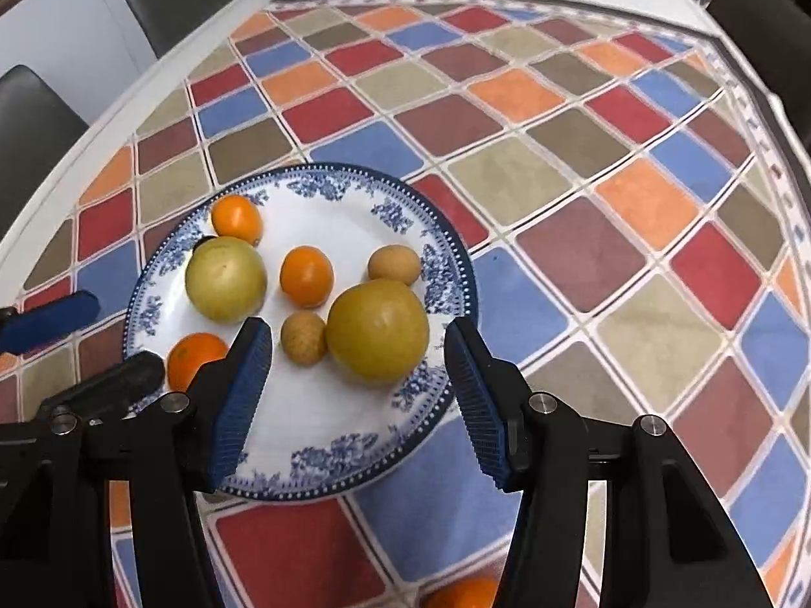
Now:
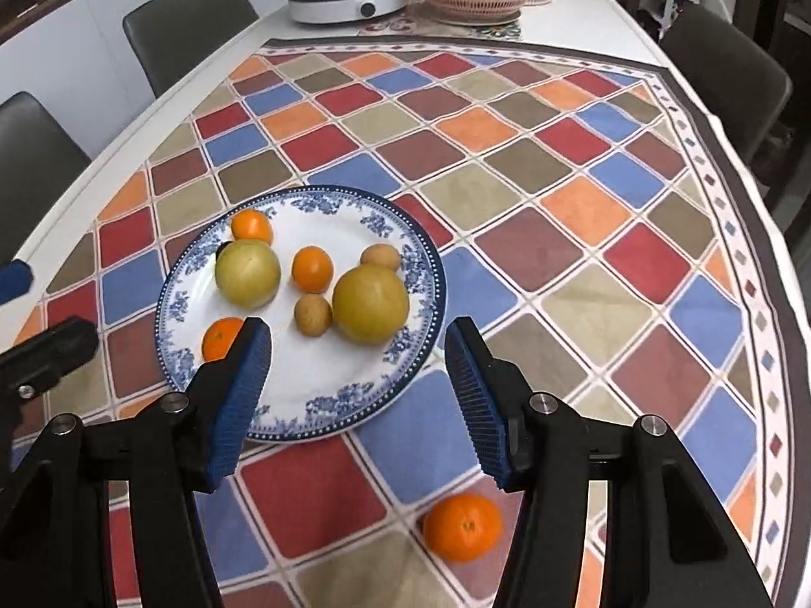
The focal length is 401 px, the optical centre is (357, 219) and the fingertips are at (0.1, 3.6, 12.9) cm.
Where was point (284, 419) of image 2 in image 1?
[264, 474]
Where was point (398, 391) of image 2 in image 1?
[408, 450]
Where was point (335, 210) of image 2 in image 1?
[341, 195]
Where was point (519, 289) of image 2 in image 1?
[571, 308]
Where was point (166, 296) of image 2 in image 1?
[137, 303]
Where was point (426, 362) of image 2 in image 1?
[447, 410]
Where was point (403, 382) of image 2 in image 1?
[416, 438]
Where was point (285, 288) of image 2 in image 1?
[273, 298]
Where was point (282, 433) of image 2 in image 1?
[261, 491]
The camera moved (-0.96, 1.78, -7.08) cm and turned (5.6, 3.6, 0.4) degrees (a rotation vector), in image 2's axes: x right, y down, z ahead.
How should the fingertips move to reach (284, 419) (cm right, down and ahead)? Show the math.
In image 1: (264, 474)
Lens distortion: too large to triangulate
Estimated depth ≈ 21.6 cm
Right of the camera ≈ -4.4 cm
Down from the camera ≈ 12.1 cm
From the fingertips = (right, down, depth) − fingertips = (-4.4, 12.1, 21.6) − (0.1, 3.6, 12.9) = (-4.5, 8.5, 8.7) cm
Would closing now pinch that exact spot? no
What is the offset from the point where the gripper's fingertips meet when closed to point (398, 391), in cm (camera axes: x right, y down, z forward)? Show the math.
In image 1: (408, 450)
Lens distortion: too large to triangulate
Estimated depth ≈ 21.8 cm
Right of the camera ≈ 2.3 cm
Down from the camera ≈ 10.1 cm
From the fingertips = (right, down, depth) − fingertips = (2.3, 10.1, 21.8) − (0.1, 3.6, 12.9) = (2.2, 6.5, 8.9) cm
Would closing now pinch that exact spot? no
